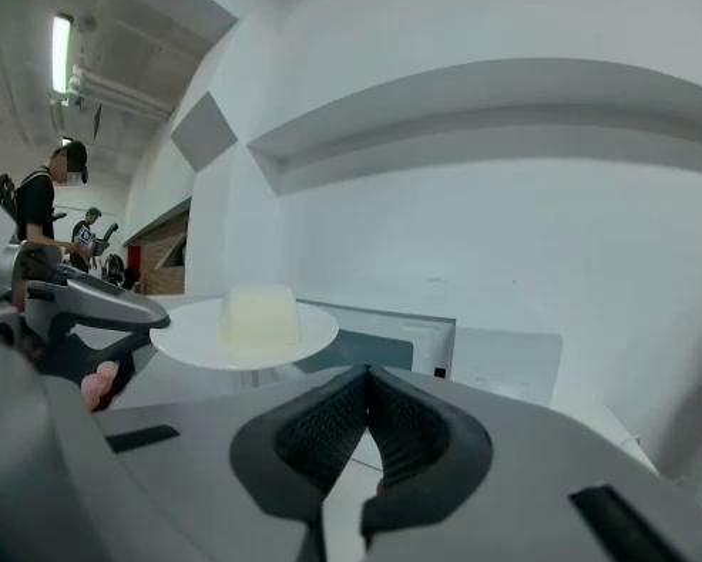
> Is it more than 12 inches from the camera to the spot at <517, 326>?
Yes.
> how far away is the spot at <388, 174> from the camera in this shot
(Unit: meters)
0.525 meters.
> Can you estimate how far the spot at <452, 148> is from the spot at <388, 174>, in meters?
0.179 meters.
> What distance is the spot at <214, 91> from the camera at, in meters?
0.482 meters.
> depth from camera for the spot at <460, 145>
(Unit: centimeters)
41.8 centimeters.
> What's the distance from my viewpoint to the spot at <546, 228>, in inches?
13.3 inches.
